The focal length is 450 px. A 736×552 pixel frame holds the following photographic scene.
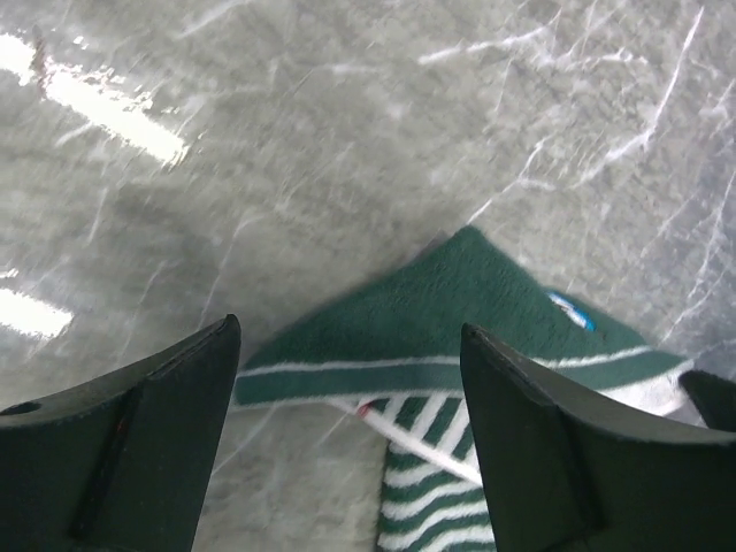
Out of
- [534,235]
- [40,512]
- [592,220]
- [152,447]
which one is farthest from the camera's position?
[592,220]

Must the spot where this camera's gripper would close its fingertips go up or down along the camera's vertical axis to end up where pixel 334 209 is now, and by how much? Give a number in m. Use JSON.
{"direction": "up", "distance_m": 0.048}

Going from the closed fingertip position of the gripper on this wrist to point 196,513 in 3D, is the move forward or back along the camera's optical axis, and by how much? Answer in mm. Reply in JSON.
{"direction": "back", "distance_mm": 33}

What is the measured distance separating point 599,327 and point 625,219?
0.09 m

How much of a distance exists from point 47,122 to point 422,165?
5.86 inches

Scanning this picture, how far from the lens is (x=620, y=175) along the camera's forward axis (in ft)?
0.93

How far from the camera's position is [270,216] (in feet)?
0.61

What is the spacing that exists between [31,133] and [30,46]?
1.07 inches

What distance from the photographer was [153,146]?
163 mm

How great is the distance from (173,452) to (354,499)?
6.01 inches

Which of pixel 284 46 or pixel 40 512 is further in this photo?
pixel 284 46

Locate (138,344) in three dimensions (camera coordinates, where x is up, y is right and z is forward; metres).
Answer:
(-0.025, -0.087, 0.171)

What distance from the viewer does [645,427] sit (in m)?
0.07

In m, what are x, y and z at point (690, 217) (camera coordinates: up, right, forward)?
(0.044, 0.236, 0.324)

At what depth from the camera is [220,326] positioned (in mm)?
137

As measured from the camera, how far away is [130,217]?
6.42 inches

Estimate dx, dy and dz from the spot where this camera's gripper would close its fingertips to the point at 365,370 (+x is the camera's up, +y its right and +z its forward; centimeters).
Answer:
(-2.3, 0.5, 5.1)

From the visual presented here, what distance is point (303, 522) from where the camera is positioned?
0.22 m

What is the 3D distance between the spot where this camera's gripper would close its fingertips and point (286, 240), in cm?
6.0

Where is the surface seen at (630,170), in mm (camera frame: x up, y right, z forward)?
(69, 169, 286)

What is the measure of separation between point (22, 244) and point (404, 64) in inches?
6.54

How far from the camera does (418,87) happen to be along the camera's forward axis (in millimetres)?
207

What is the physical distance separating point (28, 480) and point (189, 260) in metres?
0.12

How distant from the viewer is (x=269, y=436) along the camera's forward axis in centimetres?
20.2

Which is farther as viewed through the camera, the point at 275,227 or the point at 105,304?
the point at 275,227

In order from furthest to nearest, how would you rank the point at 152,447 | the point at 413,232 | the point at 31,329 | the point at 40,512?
1. the point at 413,232
2. the point at 31,329
3. the point at 152,447
4. the point at 40,512

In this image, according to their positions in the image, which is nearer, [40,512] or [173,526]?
[40,512]
